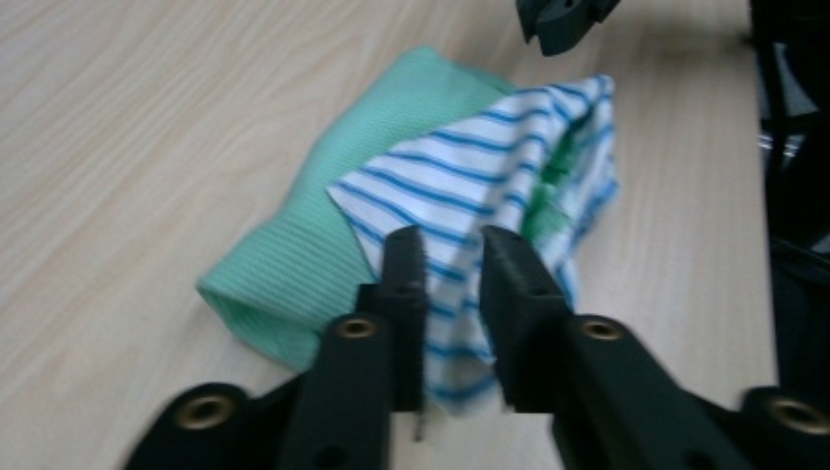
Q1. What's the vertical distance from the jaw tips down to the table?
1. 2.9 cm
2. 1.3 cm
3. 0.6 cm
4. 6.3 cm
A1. 4

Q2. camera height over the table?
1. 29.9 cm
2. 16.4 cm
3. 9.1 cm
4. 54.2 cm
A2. 2

